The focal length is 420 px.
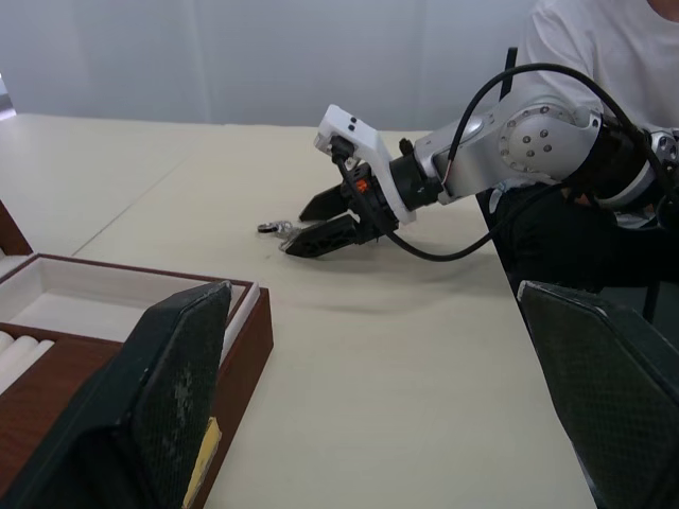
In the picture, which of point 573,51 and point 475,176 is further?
point 573,51

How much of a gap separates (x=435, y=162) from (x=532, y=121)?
7.4cm

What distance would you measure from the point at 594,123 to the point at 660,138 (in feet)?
0.17

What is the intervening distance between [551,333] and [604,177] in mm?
278

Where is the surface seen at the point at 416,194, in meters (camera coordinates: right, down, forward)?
(0.062, -0.048, 0.334)

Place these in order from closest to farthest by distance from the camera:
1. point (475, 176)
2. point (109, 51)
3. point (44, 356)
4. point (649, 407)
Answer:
point (649, 407) < point (44, 356) < point (475, 176) < point (109, 51)

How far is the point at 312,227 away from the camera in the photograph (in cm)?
37.7

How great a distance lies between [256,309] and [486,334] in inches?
6.56

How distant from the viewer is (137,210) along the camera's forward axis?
46.3cm

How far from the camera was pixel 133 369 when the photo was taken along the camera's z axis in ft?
0.20

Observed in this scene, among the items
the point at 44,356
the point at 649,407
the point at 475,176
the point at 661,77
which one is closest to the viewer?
the point at 649,407

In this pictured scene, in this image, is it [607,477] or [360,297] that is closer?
[607,477]

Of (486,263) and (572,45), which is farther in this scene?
(572,45)

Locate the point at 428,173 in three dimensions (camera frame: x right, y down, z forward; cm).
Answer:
(7.1, -6.4, 33.1)

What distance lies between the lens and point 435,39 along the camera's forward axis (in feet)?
2.88

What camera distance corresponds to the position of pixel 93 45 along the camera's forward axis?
34.53 inches

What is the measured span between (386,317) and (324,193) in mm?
150

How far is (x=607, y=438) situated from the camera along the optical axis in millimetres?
71

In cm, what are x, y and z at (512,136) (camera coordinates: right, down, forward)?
(12.5, -8.5, 29.7)

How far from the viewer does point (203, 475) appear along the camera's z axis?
179 mm

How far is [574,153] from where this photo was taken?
0.982 feet

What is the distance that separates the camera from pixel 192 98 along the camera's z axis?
3.085 feet

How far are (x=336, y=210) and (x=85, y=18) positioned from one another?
0.82 meters
